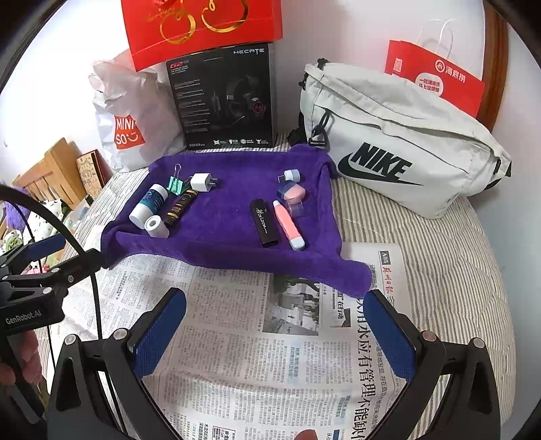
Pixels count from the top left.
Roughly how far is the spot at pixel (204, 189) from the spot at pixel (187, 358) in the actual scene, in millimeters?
~260 millimeters
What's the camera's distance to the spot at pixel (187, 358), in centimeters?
~18 centimeters
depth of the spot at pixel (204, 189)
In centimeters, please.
~34 centimeters
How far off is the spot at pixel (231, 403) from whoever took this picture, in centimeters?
~15 centimeters
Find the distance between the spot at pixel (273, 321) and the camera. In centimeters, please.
~21 centimeters
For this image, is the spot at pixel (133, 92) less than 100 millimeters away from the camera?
Nope
